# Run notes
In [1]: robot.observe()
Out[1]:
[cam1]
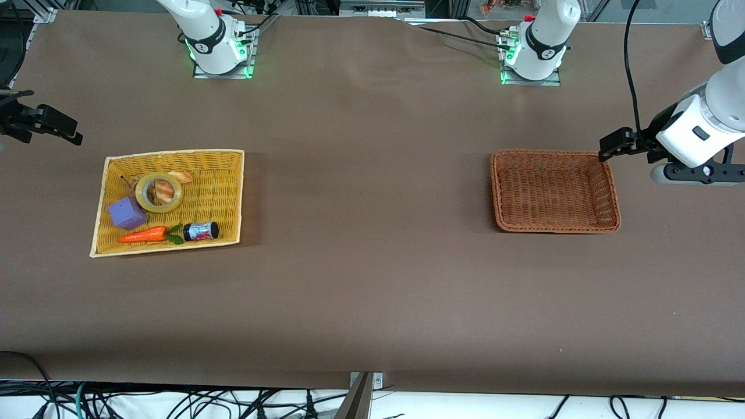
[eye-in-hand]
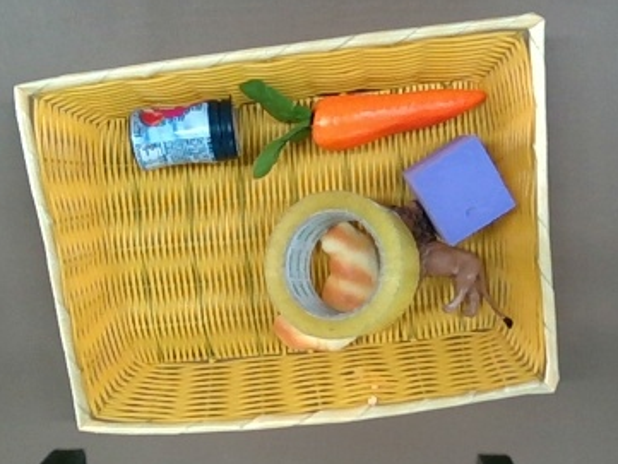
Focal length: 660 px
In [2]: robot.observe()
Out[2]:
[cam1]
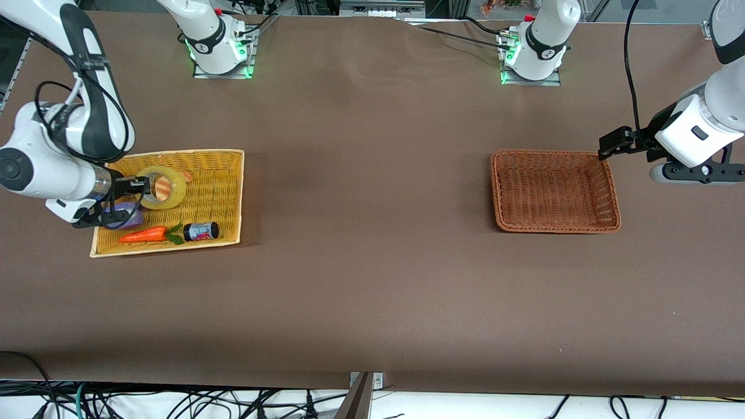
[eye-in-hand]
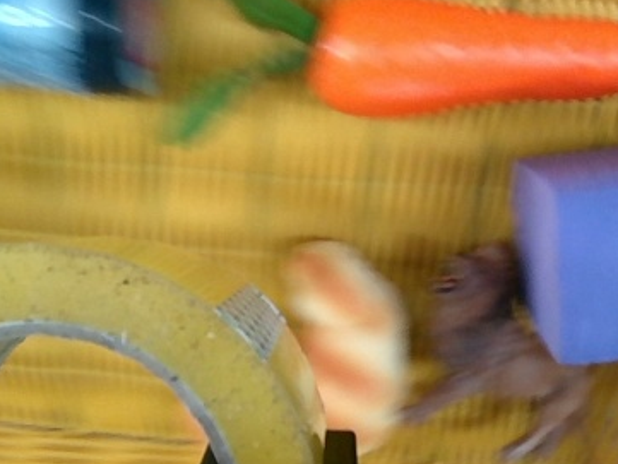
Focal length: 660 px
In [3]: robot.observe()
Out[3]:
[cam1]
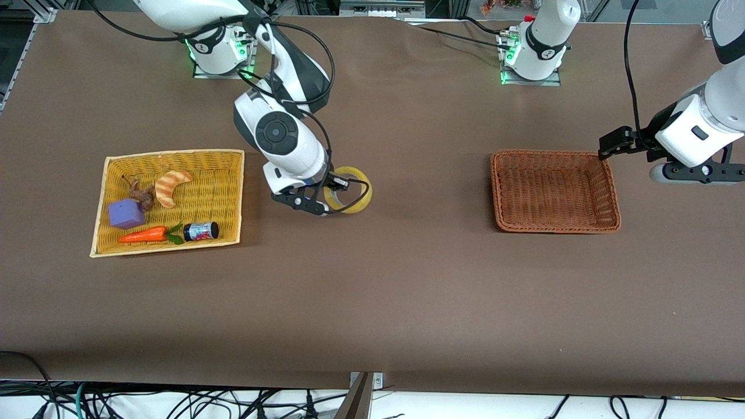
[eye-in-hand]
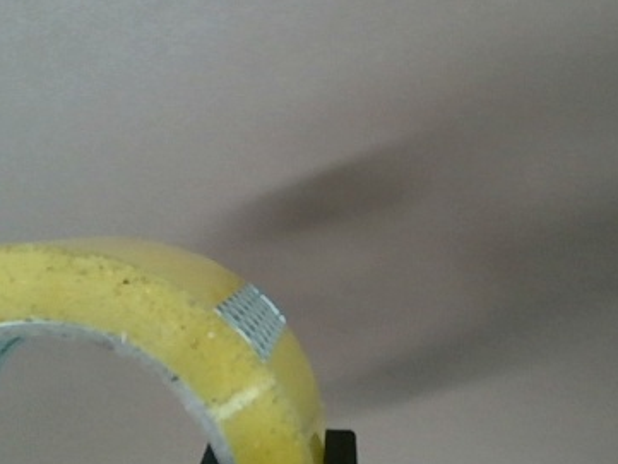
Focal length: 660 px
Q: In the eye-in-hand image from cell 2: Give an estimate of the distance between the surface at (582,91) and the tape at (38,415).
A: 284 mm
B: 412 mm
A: A
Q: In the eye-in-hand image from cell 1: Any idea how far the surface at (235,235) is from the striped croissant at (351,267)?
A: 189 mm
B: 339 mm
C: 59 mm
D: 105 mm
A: D
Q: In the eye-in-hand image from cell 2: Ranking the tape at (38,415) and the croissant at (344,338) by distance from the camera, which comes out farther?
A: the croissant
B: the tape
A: B
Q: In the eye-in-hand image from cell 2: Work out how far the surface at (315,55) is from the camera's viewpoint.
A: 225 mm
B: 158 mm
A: A
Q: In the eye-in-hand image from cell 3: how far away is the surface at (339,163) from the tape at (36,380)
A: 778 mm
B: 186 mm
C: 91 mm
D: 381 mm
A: B
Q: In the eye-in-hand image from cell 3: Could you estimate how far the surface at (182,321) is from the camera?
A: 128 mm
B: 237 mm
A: A
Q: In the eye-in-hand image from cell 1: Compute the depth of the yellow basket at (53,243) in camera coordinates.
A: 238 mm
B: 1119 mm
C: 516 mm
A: C
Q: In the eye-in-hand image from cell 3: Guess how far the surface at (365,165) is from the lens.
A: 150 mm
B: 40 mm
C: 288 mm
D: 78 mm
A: C
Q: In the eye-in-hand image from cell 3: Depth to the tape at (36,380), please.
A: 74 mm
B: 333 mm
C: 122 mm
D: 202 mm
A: B
